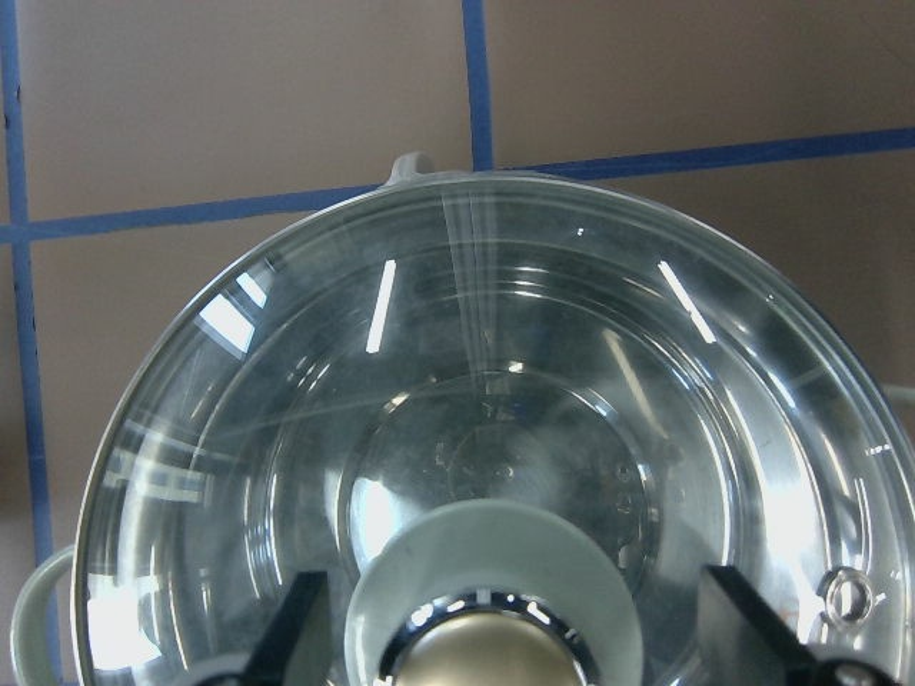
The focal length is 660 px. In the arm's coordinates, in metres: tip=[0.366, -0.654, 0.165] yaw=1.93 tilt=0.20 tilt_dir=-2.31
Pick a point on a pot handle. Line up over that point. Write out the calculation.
Pot handle: pixel (26, 632)
Going straight down, the gripper lands at: (511, 586)
Error right in the picture ≈ -0.155 m
Error up in the picture ≈ -0.027 m
Picture right, in the arm's axes = (cos(yaw), sin(yaw)) = (cos(1.93), sin(1.93)) = (-0.352, 0.936)
Picture up, in the arm's axes = (-sin(yaw), cos(yaw)) = (-0.936, -0.352)
Move = error right × picture right + error up × picture up = -0.155 × (-0.352, 0.936) + (-0.027) × (-0.936, -0.352) = (0.080, -0.136) m
Goal = tip + move = (0.366, -0.654) + (0.080, -0.136) = (0.446, -0.790) m
Length of the move = √(0.080² + (-0.136)²) = 0.158 m
Already lined up (within 0.02 m)? 0.158 ≥ 0.02, so no
